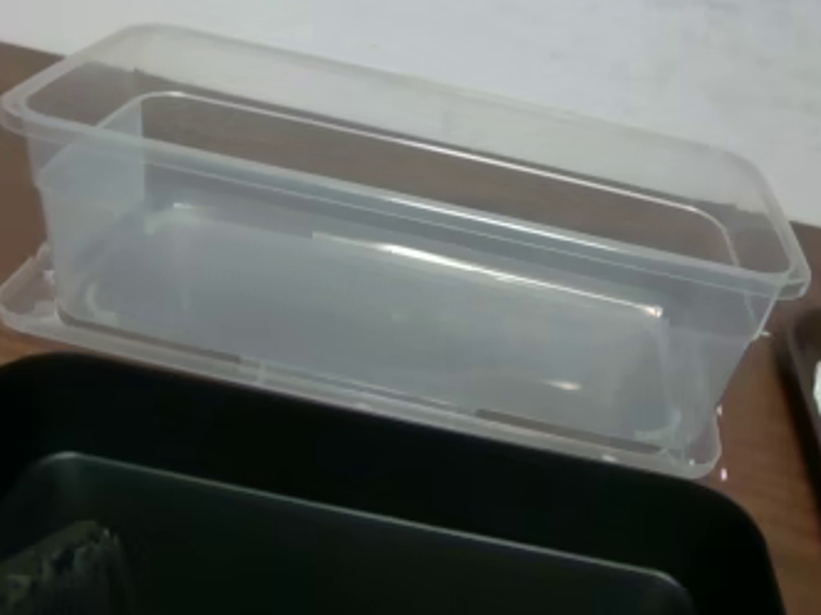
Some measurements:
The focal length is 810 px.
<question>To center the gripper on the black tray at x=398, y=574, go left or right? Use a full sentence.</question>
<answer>With respect to the fingers, the black tray at x=398, y=574 is located on the left.</answer>
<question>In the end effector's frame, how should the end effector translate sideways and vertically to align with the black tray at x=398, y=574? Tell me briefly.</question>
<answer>It's 1.1 inches to the left and 5.6 inches down.</answer>
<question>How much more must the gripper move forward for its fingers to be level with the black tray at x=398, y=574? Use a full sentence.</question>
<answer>Only counting the approach direction, the black tray at x=398, y=574 is forward of the fingertip plane by 5.4 inches.</answer>
